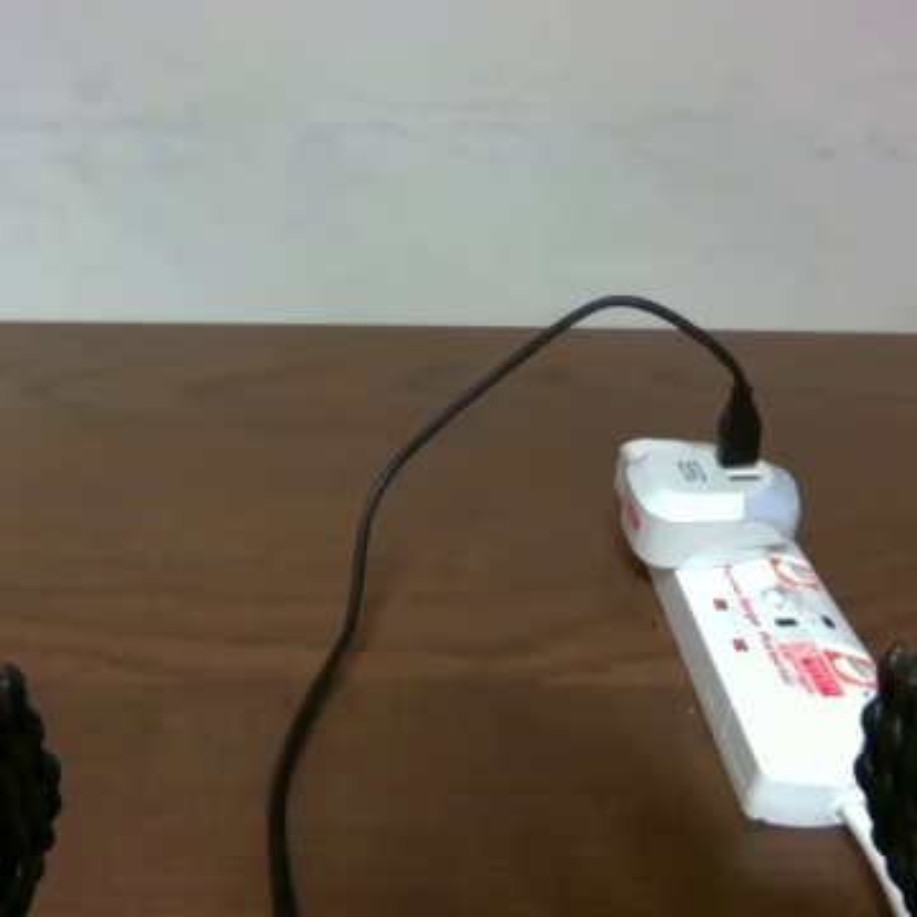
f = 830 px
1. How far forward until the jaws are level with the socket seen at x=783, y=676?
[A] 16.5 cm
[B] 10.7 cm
[A] 16.5 cm
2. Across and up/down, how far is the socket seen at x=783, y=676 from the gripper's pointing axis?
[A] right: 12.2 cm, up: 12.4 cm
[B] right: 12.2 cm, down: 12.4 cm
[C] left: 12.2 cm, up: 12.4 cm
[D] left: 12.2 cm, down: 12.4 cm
[B] right: 12.2 cm, down: 12.4 cm
